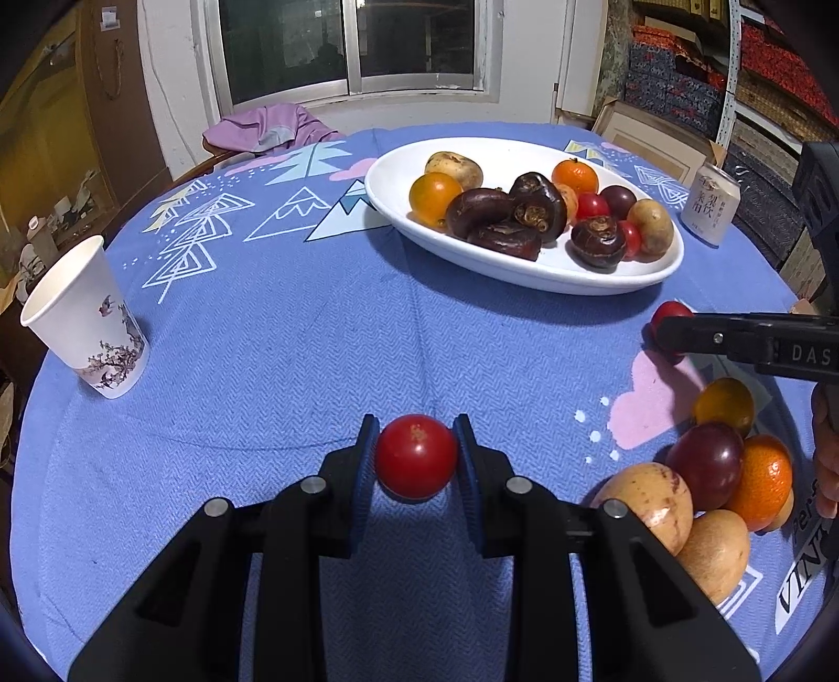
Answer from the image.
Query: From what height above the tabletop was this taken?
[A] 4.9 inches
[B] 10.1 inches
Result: [A]
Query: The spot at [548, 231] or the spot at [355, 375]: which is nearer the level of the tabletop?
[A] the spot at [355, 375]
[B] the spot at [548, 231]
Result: [A]
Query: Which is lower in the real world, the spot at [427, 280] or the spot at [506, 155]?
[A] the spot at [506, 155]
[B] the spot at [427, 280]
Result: [B]
